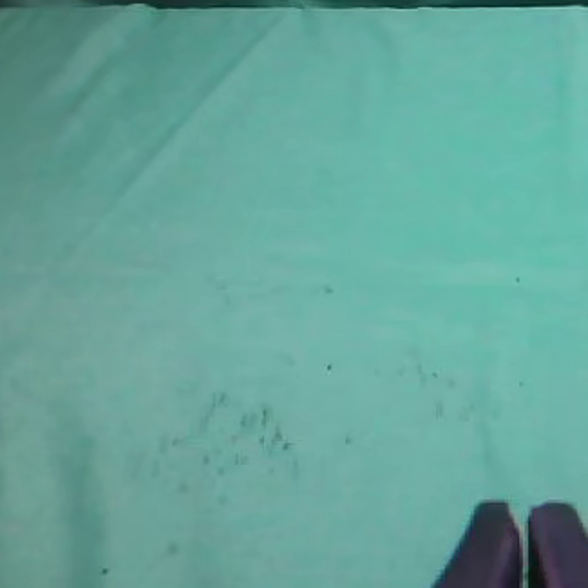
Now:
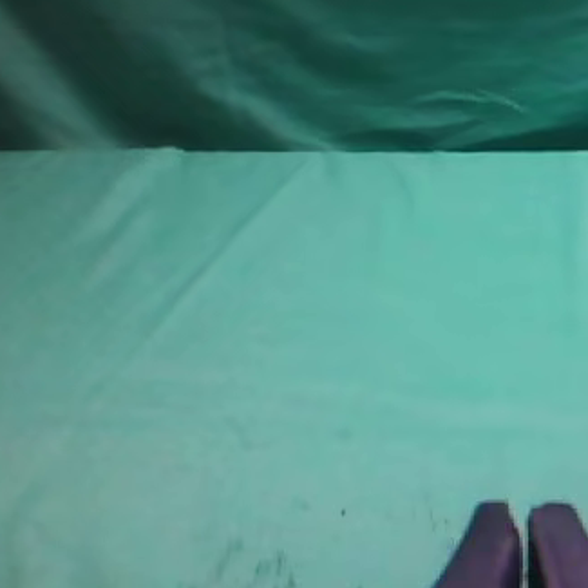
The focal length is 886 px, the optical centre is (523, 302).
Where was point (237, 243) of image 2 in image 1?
[213, 102]
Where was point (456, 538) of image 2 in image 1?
[444, 391]
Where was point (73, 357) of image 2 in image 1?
[45, 216]
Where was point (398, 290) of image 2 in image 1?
[383, 149]
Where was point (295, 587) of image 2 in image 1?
[281, 438]
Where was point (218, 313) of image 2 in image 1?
[194, 173]
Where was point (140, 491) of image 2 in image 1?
[119, 347]
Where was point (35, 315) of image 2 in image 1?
[4, 175]
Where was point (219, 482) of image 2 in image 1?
[201, 338]
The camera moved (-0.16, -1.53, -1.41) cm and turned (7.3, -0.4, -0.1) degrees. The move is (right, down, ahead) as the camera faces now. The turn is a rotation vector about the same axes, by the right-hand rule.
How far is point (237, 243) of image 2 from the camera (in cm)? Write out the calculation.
In image 1: (213, 102)
Lens distortion: small
Corrected for the turn = (213, 102) rotated by (-7.3, 0.4, 0.1) degrees = (226, 218)
Disparity in y = 218 - 243 = -25 px
Pixels from centre = 218 - 302 = -84 px
Depth = (focal length * move down - pixels from centre * move ahead) / disparity = (886 * (-1.53) - (-84) * (-1.41)) / (-25) = (-1355.58 - 118.44) / (-25) = -1474.02 / (-25) = 59.0 cm
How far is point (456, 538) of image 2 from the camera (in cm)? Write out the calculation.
In image 1: (444, 391)
Lens distortion: small
Corrected for the turn = (444, 391) rotated by (-7.3, 0.4, 0.1) degrees = (448, 507)
Disparity in y = 507 - 538 = -31 px
Pixels from centre = 507 - 302 = 205 px
Depth = (focal length * move down - pixels from centre * move ahead) / disparity = (886 * (-1.53) - 205 * (-1.41)) / (-31) = (-1355.58 - (-289.05)) / (-31) = -1066.53 / (-31) = 34.4 cm
